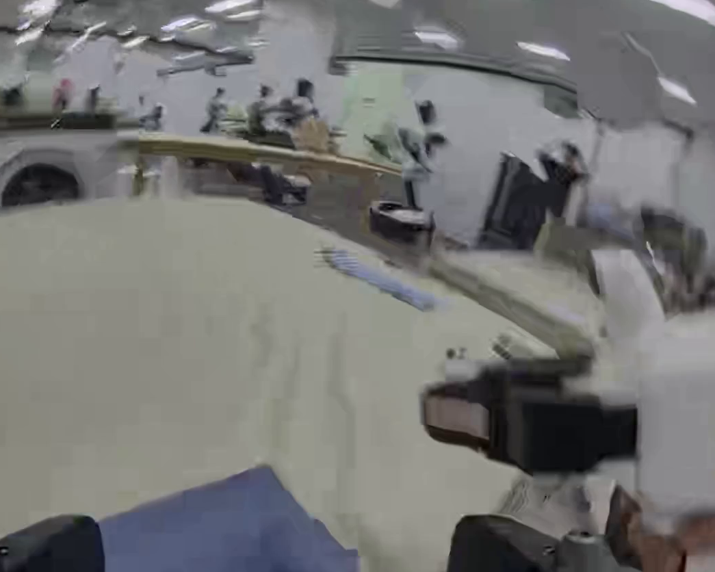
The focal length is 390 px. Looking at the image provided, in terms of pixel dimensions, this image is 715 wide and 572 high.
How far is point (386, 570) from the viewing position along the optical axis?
218mm

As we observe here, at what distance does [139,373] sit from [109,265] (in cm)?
30.6

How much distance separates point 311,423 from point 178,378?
13.7 cm

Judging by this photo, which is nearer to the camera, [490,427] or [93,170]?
[490,427]

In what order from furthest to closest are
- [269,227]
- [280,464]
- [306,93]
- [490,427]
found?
[306,93], [269,227], [280,464], [490,427]

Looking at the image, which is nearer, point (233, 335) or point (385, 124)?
point (233, 335)

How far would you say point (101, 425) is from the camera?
249mm

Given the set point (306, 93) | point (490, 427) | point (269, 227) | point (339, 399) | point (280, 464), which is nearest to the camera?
point (490, 427)

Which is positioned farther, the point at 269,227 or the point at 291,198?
the point at 291,198

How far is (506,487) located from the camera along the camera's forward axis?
33.1 centimetres

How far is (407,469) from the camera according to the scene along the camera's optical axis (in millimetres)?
322

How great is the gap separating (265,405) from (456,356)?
1.081 feet

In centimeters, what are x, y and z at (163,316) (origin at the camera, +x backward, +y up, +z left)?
(-43.8, -3.4, 23.8)

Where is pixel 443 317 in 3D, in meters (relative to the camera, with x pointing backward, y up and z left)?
(-0.732, -0.056, -0.163)

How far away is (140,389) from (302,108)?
14.657ft

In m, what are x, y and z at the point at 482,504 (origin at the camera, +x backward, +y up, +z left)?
(-0.302, -0.186, -0.120)

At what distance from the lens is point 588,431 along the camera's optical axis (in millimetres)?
176

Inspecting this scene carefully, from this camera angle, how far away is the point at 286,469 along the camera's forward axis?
0.915ft

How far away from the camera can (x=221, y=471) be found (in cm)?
25.4

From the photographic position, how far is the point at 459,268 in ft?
5.65

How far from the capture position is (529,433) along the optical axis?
0.18 meters

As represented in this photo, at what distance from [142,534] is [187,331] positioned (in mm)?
275

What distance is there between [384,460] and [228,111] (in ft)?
22.89
